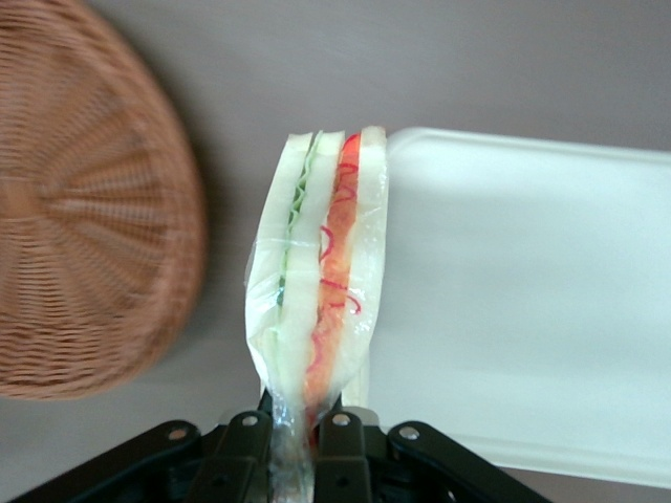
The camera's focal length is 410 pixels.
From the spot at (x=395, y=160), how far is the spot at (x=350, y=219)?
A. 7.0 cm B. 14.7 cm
B. 14.7 cm
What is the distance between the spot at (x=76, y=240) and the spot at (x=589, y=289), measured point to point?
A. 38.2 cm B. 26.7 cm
A. 38.2 cm
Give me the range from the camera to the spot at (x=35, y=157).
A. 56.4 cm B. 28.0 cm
B. 28.0 cm
